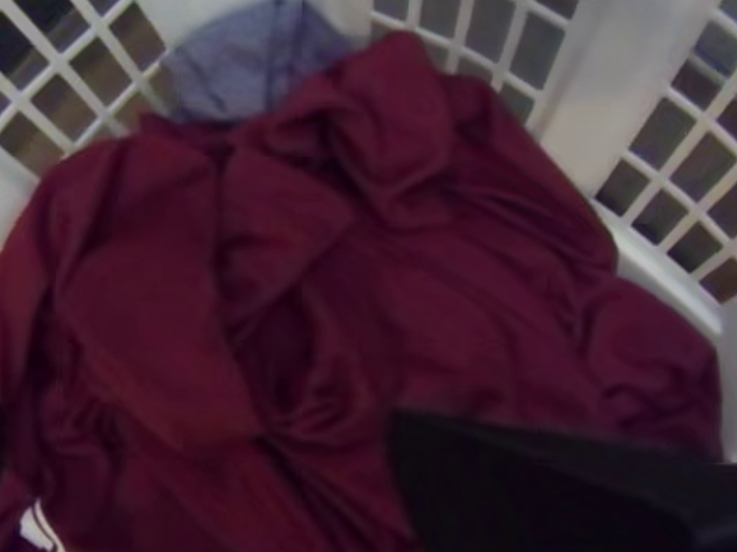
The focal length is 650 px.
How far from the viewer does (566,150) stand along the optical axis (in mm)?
261

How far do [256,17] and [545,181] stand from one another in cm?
13.7

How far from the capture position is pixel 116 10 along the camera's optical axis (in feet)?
0.726

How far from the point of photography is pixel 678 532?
52 millimetres

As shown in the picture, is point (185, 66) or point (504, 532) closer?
point (504, 532)

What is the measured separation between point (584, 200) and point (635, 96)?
2.02 inches

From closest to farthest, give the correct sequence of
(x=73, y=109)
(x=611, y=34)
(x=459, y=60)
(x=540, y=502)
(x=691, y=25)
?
(x=540, y=502) → (x=691, y=25) → (x=611, y=34) → (x=73, y=109) → (x=459, y=60)

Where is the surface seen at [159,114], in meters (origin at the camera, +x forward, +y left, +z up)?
(0.256, 0.086, 0.069)

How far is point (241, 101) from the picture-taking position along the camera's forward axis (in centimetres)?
25.1

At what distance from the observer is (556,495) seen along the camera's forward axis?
70 millimetres

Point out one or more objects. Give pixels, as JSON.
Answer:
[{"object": "maroon shirt", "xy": [312, 286]}]

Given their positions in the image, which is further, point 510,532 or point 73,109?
point 73,109

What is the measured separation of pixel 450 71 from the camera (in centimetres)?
26.7

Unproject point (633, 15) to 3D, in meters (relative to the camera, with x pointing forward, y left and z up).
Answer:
(0.191, -0.094, 0.083)

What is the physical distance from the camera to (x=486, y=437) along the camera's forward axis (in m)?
0.087

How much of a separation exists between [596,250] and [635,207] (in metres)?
0.034

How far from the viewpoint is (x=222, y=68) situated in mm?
252

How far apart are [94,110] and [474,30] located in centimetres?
16.0
